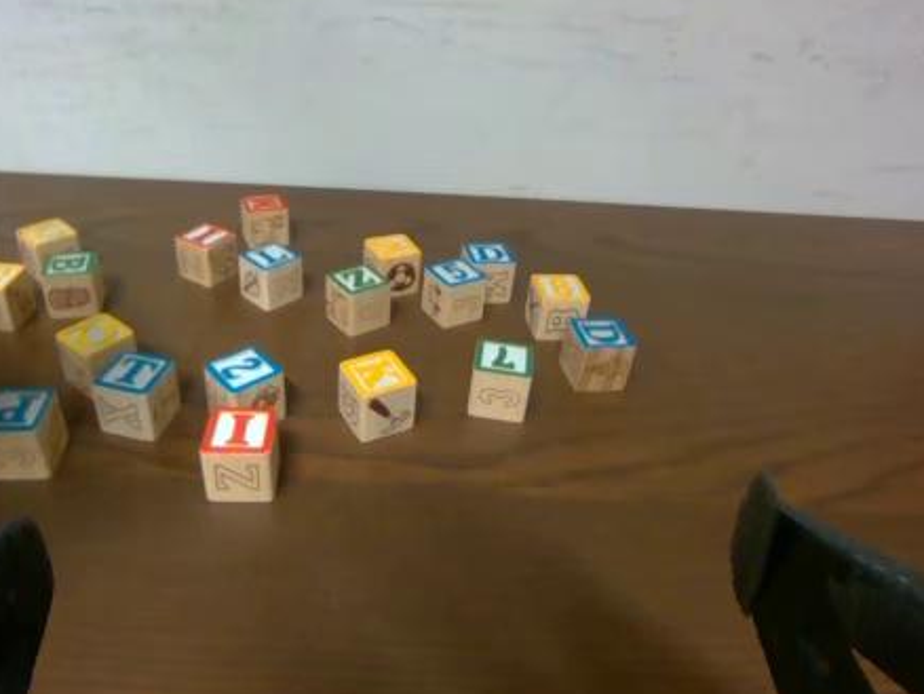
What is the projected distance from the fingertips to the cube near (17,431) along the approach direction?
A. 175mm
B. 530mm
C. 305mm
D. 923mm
A.
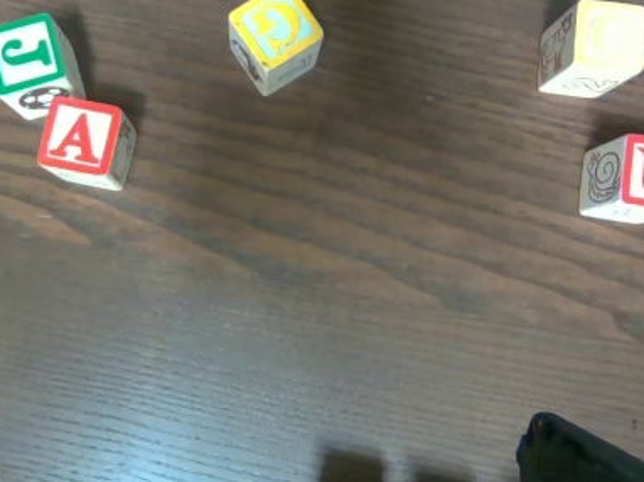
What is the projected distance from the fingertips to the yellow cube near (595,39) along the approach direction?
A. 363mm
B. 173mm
B.
